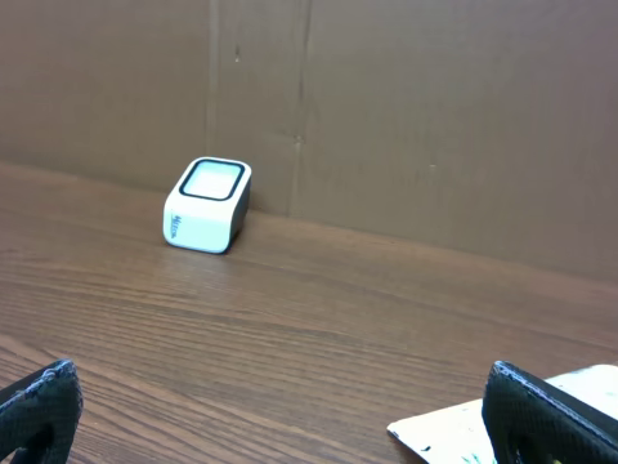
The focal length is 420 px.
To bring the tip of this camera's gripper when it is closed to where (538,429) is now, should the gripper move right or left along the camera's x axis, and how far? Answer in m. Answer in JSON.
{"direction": "right", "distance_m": 0.049}

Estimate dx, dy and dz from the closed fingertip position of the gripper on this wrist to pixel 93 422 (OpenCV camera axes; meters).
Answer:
(-0.146, 0.101, 0.191)

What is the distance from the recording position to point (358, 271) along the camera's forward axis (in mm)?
531

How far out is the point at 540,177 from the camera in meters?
0.559

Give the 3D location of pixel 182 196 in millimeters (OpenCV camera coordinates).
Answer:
(-162, -45, 521)

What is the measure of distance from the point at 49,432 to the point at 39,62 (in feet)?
2.618

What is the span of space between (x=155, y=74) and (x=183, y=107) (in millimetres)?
67

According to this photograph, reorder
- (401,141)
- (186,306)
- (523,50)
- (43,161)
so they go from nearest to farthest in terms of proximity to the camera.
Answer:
(186,306), (523,50), (401,141), (43,161)

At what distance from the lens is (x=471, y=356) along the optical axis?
0.409 m

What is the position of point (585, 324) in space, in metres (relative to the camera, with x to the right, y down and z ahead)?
(0.306, 0.102, 0.483)

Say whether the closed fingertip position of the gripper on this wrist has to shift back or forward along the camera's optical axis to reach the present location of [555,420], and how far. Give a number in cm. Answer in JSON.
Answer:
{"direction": "back", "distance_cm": 2.1}

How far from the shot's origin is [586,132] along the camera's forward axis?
527 millimetres

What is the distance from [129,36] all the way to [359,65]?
358 millimetres

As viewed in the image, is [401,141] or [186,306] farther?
[401,141]

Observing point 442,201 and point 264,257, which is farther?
point 442,201

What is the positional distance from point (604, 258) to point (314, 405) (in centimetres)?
47.2

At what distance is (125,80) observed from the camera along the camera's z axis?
65.0 centimetres

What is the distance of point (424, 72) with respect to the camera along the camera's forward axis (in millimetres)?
543

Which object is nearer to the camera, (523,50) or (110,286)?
(110,286)

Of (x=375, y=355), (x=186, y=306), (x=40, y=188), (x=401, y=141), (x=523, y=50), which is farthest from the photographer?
(x=40, y=188)

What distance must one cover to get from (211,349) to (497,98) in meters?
0.453

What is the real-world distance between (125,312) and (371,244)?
345 millimetres

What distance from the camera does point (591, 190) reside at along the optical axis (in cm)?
55.1

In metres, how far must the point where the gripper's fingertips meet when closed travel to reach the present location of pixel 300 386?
0.266

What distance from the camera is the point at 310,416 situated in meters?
0.318

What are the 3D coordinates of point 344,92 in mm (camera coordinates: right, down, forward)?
(48, -191, 575)

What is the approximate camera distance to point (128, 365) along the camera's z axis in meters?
0.338
